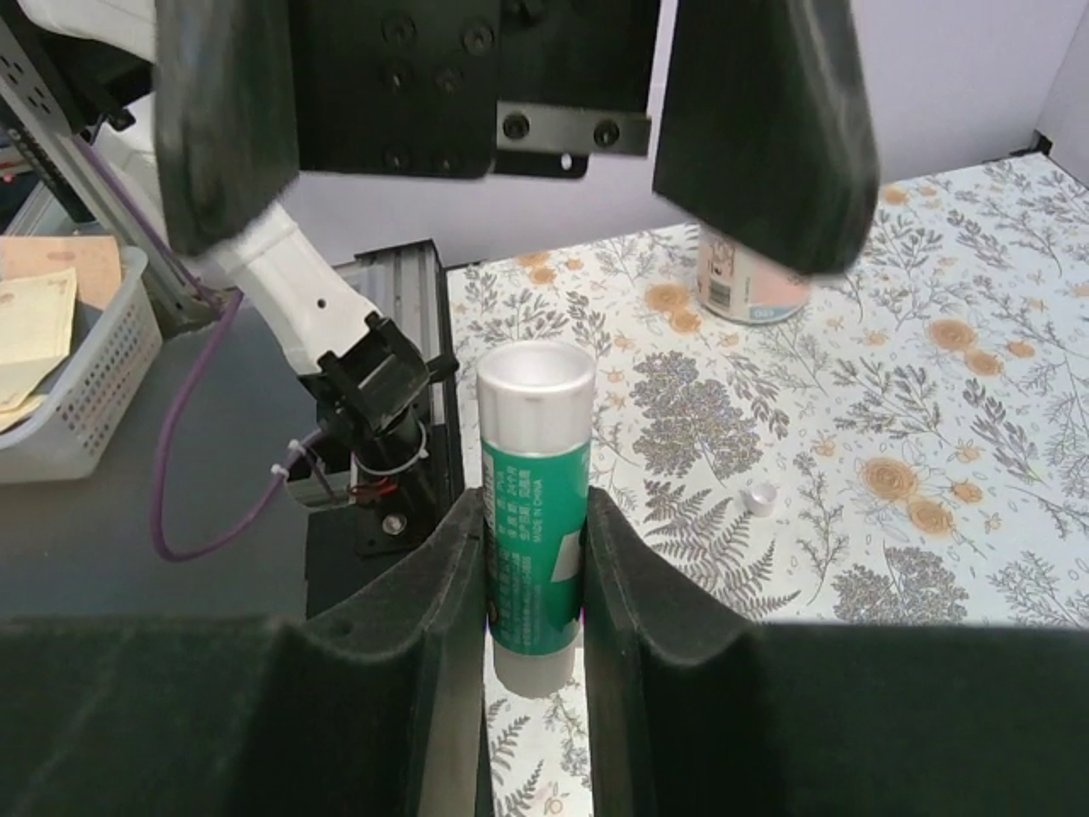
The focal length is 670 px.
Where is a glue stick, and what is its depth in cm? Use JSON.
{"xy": [535, 383], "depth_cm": 10.3}
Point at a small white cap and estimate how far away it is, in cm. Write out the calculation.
Pixel: (531, 676)
Edge pixels: (496, 670), (572, 668)
Size in pixels = √((572 - 496)² + (670 - 668)²) = 76 px
Physical size ≈ 1.5 cm
Depth = focal length · physical size / size in pixels = 670 · 1.5 / 76 = 13.2 cm
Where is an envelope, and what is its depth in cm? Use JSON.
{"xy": [36, 305], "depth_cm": 67.6}
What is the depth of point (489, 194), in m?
0.768
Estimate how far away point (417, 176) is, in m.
0.140
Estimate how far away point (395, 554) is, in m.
0.541
